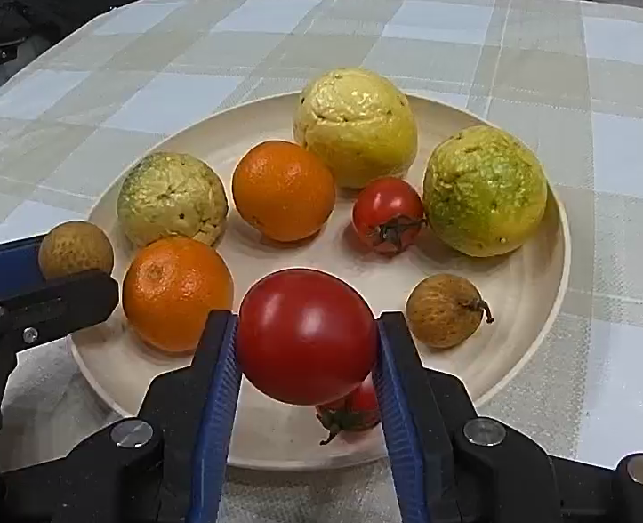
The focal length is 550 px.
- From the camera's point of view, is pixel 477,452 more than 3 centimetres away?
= yes
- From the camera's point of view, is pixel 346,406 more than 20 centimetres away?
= no
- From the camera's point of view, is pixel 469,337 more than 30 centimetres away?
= no
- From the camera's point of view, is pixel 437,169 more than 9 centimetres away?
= yes
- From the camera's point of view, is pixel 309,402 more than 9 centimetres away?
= yes
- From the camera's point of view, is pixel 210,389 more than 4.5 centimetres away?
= yes
